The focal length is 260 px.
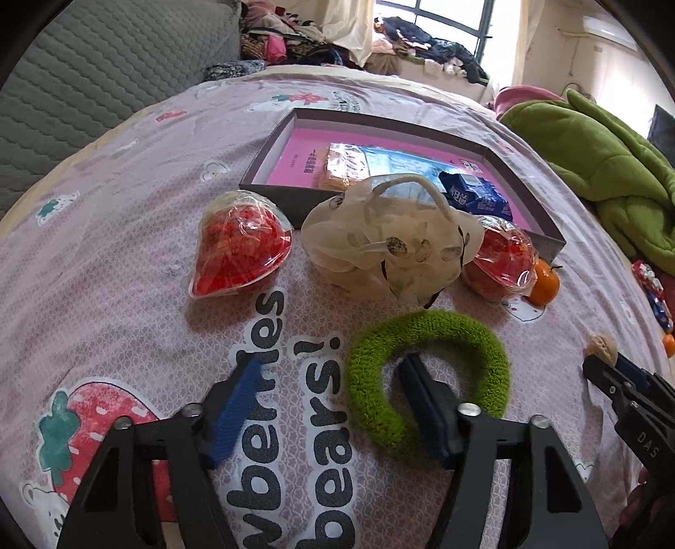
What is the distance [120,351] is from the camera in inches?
4.02

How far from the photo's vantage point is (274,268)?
0.122 meters

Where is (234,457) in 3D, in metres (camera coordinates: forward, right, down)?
(0.085, -0.041, 0.069)

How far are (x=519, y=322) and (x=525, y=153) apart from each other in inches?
22.01

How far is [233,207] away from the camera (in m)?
0.117

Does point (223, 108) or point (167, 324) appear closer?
point (167, 324)

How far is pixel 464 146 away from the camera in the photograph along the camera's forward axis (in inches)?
12.41

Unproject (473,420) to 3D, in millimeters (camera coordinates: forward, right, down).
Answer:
(66, 44, 41)

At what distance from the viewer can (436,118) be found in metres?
0.446

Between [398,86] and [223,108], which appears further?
[398,86]

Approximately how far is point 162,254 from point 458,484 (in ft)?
0.629

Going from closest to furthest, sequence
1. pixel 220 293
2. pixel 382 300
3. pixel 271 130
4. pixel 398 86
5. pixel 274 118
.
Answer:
pixel 220 293
pixel 382 300
pixel 271 130
pixel 274 118
pixel 398 86

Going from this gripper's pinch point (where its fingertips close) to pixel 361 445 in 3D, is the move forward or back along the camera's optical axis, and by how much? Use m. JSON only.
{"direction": "back", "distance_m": 0.036}

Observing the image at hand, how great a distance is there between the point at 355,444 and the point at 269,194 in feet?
0.511

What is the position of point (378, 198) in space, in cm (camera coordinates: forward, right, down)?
(8.4, 1.5, -3.1)

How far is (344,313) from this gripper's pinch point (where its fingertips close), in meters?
0.023

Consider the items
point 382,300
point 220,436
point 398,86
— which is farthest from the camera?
point 398,86

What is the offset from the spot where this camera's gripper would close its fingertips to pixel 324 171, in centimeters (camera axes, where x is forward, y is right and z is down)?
(6.2, -0.7, -12.9)

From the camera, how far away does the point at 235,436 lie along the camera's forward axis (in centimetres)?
7.7

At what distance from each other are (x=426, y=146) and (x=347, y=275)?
12.23 inches

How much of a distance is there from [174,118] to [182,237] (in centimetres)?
37.4

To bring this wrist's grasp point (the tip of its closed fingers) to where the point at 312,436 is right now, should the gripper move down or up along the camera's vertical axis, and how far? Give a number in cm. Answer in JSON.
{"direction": "down", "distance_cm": 2.7}

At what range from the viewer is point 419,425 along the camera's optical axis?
0.084m

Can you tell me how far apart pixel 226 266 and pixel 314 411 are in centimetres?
7.6

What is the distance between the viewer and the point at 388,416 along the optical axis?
0.090 metres

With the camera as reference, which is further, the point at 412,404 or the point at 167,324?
the point at 167,324

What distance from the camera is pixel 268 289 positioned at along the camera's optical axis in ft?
0.481
